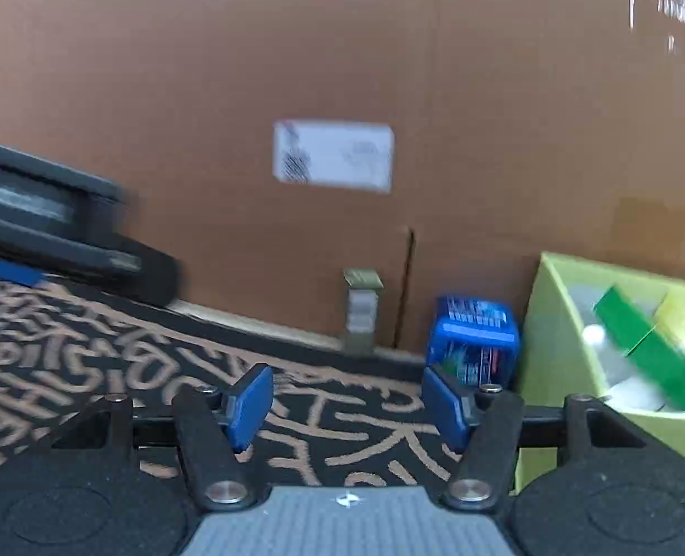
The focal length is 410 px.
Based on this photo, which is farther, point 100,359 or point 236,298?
point 236,298

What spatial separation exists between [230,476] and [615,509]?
0.061 m

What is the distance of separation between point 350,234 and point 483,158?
4.26 inches

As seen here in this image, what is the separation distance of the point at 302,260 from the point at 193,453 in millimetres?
250

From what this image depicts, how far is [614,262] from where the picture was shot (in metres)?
0.259

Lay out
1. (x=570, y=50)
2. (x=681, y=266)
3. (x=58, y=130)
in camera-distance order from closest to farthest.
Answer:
1. (x=570, y=50)
2. (x=681, y=266)
3. (x=58, y=130)

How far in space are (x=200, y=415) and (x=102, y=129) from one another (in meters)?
0.343

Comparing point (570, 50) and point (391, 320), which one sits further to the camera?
point (391, 320)

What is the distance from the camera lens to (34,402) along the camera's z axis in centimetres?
19.1

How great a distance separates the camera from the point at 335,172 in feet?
0.931

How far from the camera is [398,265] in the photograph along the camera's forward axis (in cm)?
29.8

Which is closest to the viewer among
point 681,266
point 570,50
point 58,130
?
point 570,50

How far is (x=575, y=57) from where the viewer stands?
0.216 m

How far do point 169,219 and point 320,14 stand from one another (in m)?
0.204

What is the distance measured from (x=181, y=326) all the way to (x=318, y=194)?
0.145m

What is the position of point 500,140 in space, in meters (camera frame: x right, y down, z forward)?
(0.104, -0.091, 0.250)

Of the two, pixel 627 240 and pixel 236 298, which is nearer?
pixel 627 240

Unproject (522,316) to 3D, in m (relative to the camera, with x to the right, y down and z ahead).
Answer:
(0.135, 0.030, 0.290)

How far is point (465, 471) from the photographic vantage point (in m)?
0.062

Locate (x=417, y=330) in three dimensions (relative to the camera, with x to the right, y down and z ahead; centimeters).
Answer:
(5.7, 4.0, 31.1)

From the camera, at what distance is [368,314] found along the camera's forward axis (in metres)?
0.299

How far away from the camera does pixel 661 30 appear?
0.615 feet

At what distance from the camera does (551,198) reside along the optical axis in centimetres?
25.5
